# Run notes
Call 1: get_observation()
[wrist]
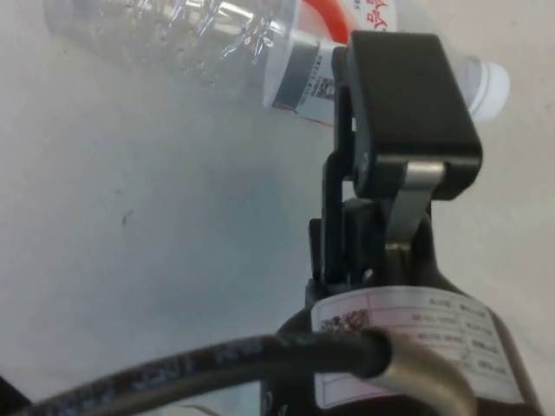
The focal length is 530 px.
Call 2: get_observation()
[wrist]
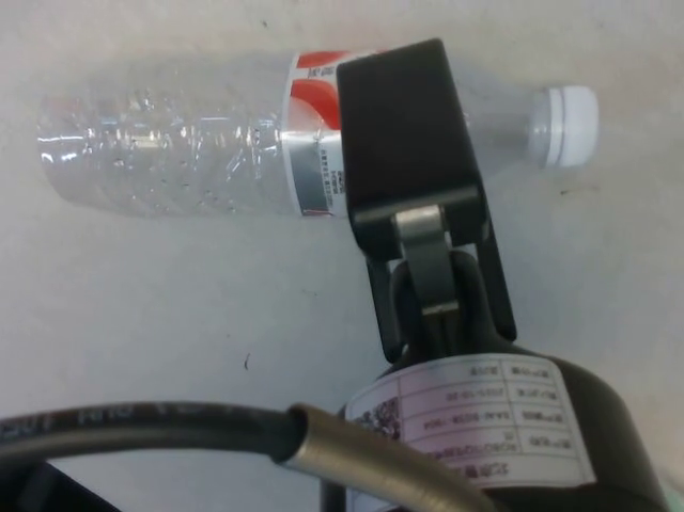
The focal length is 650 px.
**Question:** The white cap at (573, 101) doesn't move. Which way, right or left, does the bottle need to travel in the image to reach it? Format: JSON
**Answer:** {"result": "right"}

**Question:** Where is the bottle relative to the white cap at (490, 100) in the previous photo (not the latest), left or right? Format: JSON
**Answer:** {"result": "left"}

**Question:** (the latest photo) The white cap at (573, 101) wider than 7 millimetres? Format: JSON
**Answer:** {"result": true}

